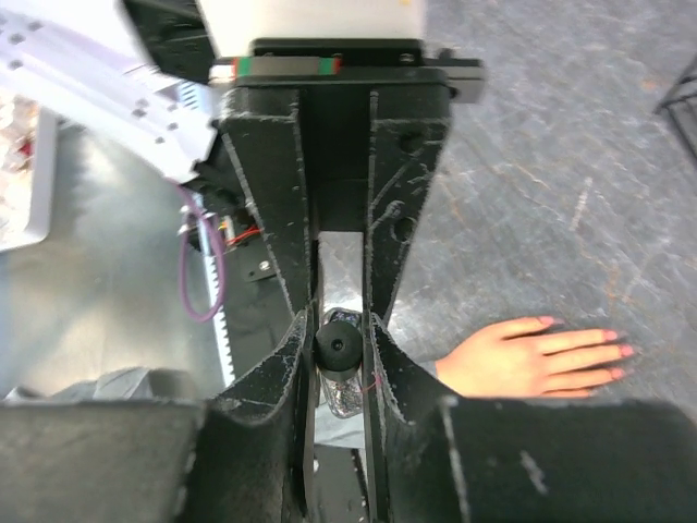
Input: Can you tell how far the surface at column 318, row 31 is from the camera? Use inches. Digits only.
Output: 4.6
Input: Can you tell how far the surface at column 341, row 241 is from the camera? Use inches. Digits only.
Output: 20.4
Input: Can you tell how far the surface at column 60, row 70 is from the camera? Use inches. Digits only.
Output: 13.0
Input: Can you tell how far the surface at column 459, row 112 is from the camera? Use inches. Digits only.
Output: 21.1
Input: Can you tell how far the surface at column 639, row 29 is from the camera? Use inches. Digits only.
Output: 20.2
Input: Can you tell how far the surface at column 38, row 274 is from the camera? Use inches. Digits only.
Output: 23.8
